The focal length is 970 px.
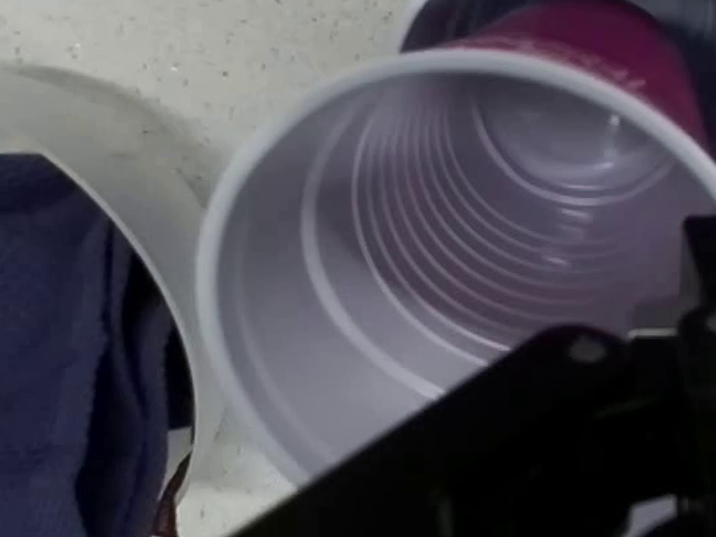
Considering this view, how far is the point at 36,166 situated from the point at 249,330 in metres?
0.240

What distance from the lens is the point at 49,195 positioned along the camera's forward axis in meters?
0.388

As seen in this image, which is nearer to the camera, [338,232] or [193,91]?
[338,232]

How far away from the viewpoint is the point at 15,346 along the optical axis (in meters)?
0.371

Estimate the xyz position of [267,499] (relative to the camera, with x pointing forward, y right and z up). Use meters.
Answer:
(0.470, -0.039, -0.105)

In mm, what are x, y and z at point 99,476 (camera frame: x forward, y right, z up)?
(375, -88, -73)

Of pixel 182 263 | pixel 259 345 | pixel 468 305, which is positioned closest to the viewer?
pixel 259 345

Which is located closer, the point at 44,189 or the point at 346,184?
the point at 346,184

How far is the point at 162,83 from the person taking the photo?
1.315 feet

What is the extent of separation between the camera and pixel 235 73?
38.8cm

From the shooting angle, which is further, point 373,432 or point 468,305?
point 468,305

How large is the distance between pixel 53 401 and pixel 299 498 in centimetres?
28.3

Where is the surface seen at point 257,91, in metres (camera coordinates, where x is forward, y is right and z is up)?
(0.388, -0.038, 0.069)

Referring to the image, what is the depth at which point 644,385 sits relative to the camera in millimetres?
120

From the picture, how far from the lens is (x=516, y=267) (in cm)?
22.2

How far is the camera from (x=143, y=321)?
37.7cm

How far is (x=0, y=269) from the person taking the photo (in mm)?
377

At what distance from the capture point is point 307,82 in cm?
37.9

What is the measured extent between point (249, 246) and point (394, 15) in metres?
0.204

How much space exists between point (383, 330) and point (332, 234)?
0.89 inches

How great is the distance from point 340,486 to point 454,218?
0.126 meters

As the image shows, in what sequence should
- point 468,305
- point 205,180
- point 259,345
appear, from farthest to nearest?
point 205,180 > point 468,305 > point 259,345

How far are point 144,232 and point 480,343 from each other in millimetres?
167
